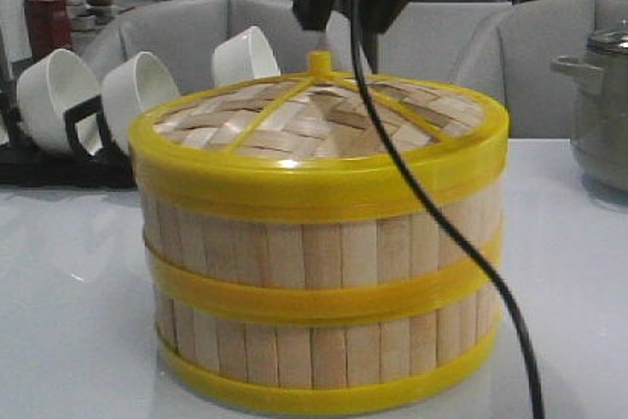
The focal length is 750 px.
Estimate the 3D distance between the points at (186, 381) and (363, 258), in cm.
13.7
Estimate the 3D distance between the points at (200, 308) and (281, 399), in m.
0.064
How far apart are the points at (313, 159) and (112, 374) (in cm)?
19.2
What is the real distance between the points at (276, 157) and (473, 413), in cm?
17.3
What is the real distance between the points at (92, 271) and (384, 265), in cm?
31.3
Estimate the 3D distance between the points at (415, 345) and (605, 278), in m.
0.233
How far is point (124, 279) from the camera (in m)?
0.576
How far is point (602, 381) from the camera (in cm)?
44.0
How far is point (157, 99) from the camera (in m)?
0.828
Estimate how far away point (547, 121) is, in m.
1.088
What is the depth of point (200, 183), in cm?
35.7
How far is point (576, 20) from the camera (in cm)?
111.5
